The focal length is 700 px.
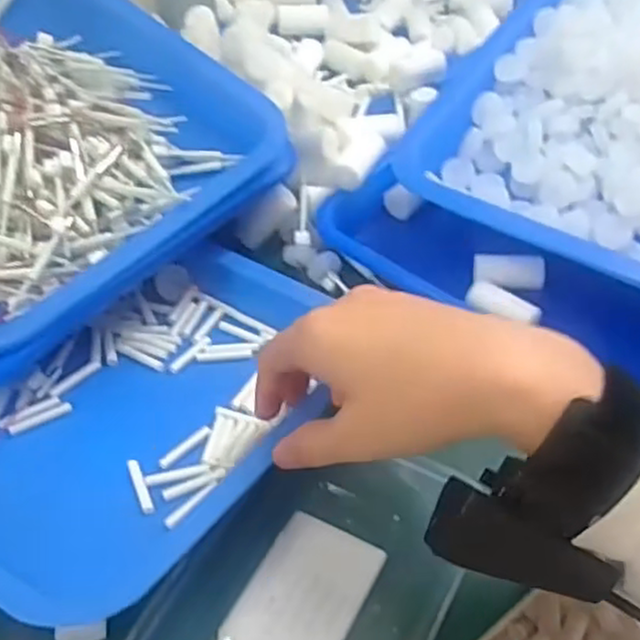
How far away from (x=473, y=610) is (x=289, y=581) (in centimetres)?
8.6

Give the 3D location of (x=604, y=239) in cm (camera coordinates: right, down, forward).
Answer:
(16.3, -4.2, 39.6)

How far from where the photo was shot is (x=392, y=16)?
0.618 metres

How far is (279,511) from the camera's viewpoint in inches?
13.13

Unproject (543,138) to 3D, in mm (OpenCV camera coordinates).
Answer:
(140, -106, 446)

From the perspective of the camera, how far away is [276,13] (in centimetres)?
61.2

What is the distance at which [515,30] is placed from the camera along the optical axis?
501 millimetres

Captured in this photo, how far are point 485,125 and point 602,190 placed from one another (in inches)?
3.48

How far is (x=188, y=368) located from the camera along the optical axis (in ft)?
1.285

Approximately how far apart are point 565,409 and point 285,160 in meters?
0.259

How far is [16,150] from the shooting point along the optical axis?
405 millimetres

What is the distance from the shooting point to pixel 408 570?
0.307m

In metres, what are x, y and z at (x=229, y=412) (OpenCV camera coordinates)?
(-0.045, 0.052, 0.364)

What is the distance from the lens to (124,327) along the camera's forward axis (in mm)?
413

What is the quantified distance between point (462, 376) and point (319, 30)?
446mm

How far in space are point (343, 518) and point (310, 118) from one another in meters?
0.265

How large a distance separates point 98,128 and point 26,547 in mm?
235

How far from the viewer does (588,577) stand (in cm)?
24.4
